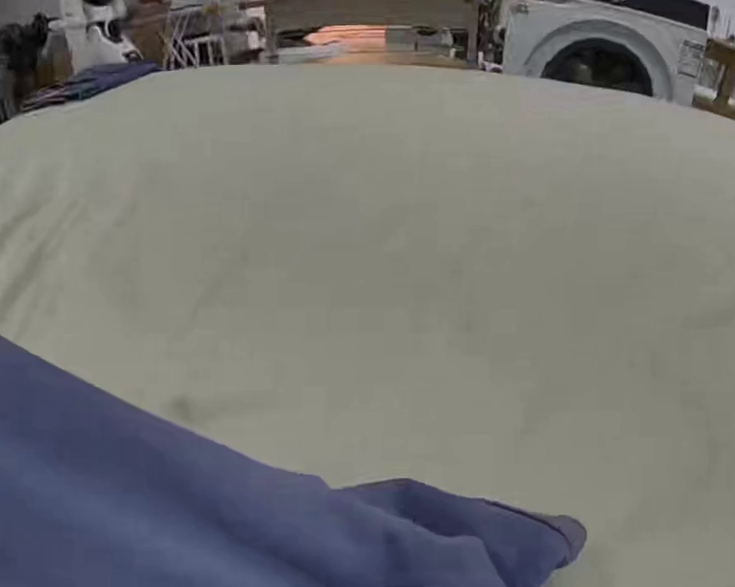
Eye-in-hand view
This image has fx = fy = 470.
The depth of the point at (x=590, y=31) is 114 cm.
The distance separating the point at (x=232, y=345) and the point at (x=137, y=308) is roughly 7 cm.
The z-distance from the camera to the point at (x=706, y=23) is 100 cm.
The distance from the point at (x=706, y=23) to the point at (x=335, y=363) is 150 cm.
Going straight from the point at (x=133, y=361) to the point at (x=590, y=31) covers 143 cm.
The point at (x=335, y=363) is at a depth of 19 cm.
